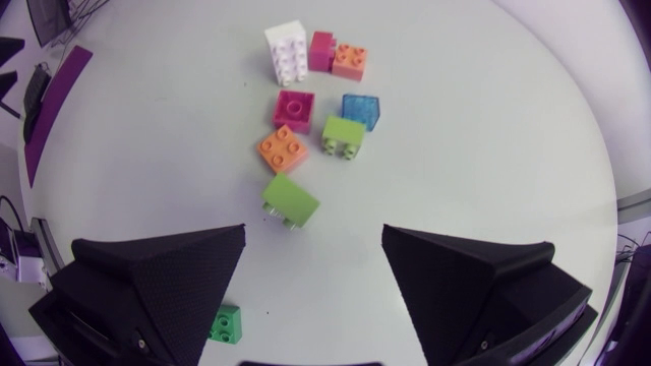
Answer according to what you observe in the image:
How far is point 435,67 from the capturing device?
232mm

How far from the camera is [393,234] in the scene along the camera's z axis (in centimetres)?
10.8

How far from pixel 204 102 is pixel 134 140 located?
0.105 meters

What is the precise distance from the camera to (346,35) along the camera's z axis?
0.795 feet

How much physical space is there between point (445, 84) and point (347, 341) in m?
0.285

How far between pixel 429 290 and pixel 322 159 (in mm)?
149

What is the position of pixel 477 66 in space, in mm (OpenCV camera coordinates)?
(219, -143, 236)

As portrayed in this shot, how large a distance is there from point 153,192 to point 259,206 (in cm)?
12.2

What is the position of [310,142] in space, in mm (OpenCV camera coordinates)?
(-6, -26, 208)

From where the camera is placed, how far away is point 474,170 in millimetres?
201

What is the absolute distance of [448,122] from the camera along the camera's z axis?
0.213m

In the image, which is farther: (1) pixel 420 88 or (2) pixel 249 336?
(1) pixel 420 88

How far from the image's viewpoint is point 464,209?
0.191m

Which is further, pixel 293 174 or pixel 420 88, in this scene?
pixel 420 88

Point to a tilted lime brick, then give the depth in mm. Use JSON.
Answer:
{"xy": [290, 199], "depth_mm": 132}

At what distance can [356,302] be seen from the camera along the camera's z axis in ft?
0.568

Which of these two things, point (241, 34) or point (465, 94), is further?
point (241, 34)

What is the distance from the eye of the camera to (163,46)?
9.86 inches
